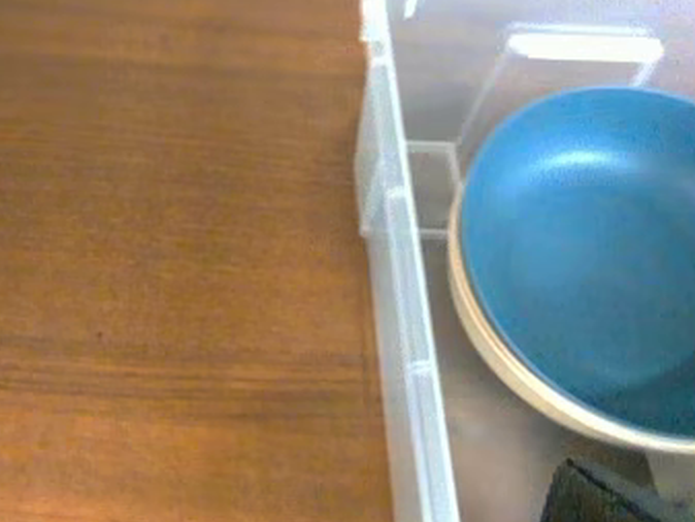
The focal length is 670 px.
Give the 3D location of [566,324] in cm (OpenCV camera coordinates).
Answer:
(12.2, 3.6, 40.6)

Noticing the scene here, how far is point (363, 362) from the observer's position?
0.401 meters

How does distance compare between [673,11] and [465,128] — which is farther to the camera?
[465,128]

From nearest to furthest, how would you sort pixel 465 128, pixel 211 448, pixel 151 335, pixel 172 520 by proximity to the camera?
pixel 172 520, pixel 211 448, pixel 151 335, pixel 465 128

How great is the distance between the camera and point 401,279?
11.40 inches

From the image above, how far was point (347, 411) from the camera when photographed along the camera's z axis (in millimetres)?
384

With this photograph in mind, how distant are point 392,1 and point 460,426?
0.782ft

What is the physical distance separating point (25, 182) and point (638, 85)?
15.56 inches

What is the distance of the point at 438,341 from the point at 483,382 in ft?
0.113

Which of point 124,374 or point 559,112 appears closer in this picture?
point 124,374

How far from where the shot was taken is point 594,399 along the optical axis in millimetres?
385

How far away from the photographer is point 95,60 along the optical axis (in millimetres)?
488

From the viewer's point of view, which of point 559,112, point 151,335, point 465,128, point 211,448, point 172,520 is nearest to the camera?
point 172,520

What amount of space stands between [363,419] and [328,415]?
0.065ft

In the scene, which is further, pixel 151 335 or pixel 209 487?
pixel 151 335

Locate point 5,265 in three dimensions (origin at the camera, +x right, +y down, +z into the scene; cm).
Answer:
(-21.3, 0.3, 39.0)

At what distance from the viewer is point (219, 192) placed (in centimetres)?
44.5

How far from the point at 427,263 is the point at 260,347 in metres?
0.123

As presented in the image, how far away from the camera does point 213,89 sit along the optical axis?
0.491m

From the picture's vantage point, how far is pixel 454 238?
0.372 metres

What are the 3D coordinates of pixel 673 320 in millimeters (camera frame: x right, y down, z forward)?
(184, 34, 419)

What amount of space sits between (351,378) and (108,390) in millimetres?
140

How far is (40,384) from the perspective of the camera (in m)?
0.357
